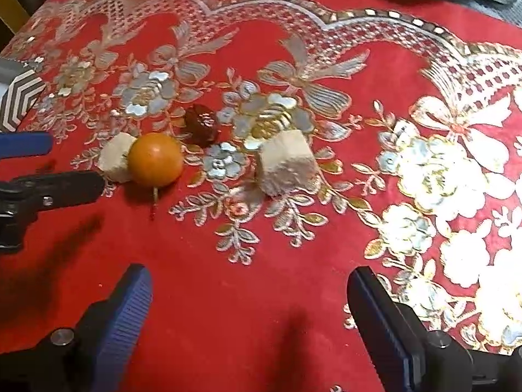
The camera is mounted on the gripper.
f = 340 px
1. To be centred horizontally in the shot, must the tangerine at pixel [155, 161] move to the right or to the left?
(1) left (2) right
(2)
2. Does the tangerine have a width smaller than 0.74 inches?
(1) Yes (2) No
(2)
